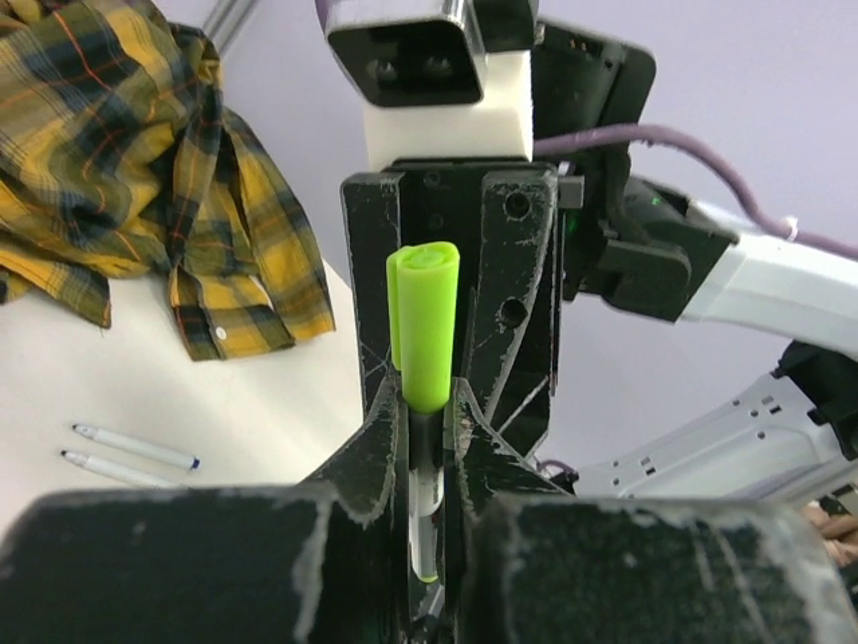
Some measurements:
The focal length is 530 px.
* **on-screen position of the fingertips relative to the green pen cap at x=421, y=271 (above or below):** Below.
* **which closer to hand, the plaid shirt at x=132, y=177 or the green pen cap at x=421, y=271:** The green pen cap.
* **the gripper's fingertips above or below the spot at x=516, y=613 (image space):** Above.
